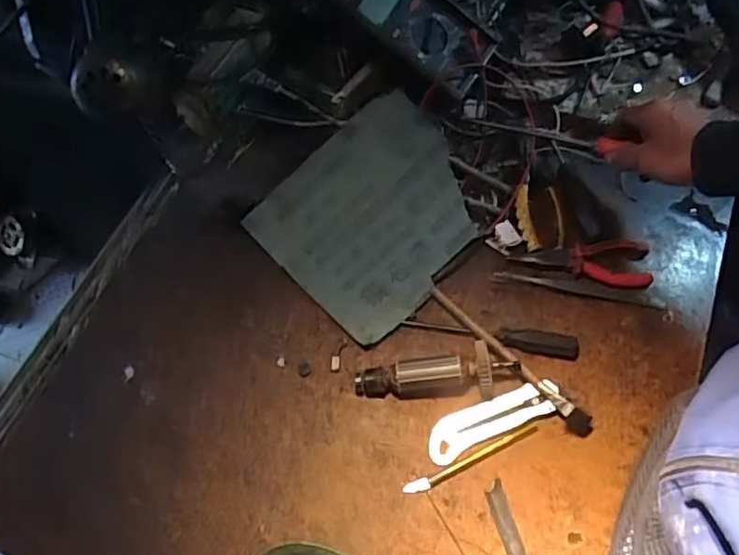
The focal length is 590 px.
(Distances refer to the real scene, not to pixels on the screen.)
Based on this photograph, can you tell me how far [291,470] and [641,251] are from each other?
0.416 meters

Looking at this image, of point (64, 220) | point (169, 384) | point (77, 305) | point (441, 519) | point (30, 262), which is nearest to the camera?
point (441, 519)

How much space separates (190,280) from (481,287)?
1.032ft

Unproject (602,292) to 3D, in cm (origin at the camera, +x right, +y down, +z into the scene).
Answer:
(23.6, 1.6, 60.2)

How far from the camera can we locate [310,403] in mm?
563

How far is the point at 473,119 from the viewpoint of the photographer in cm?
68.6

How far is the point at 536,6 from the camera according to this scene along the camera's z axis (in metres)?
0.733

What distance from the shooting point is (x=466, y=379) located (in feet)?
1.778

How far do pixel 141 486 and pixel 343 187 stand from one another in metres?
0.352

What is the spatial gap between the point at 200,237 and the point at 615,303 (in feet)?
1.485

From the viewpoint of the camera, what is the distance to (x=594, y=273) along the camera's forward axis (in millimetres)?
607

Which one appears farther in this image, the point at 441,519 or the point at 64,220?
the point at 64,220

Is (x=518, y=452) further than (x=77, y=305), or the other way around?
(x=77, y=305)

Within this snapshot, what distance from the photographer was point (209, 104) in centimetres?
58.5

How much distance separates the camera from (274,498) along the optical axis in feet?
1.729

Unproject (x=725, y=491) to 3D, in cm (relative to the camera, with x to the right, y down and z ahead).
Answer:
(15.6, 9.4, 26.1)

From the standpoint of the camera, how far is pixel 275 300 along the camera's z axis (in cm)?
61.1

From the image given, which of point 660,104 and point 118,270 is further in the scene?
point 118,270

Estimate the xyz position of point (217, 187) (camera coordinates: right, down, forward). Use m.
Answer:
(-0.178, -0.105, 0.693)

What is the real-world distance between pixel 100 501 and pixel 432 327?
1.129 feet

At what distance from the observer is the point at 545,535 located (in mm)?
506

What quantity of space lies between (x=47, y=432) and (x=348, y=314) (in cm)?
30.6

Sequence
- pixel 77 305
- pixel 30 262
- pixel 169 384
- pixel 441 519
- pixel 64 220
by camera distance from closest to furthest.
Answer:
1. pixel 441 519
2. pixel 169 384
3. pixel 77 305
4. pixel 64 220
5. pixel 30 262
